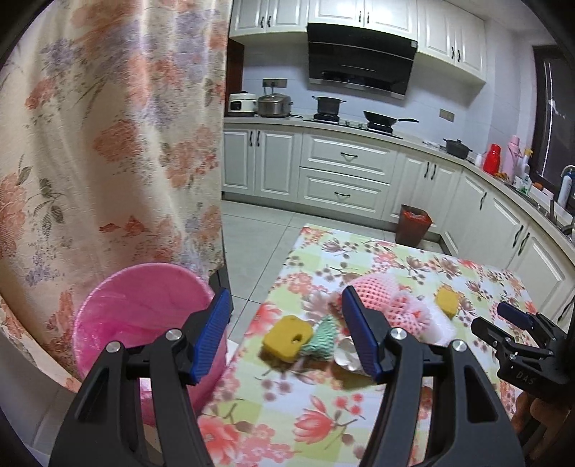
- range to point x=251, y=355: 289 mm
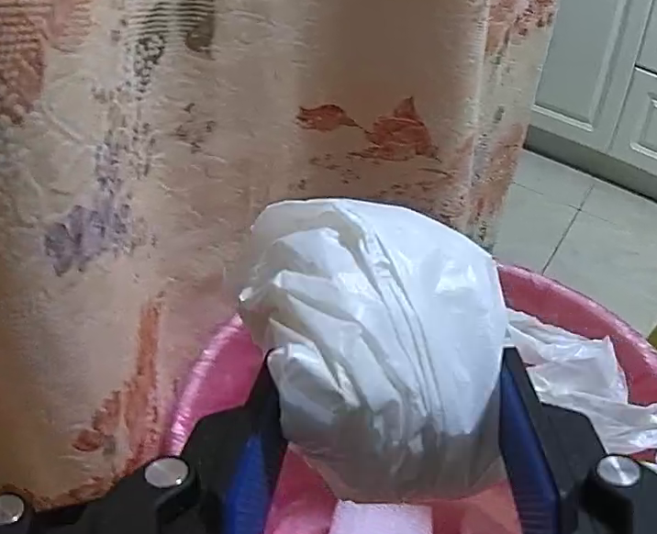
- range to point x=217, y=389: 250 mm
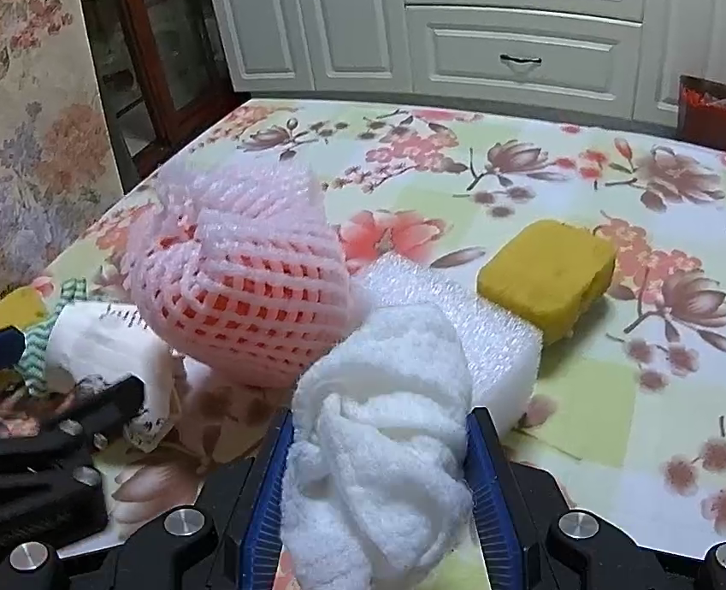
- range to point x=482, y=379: 178 mm
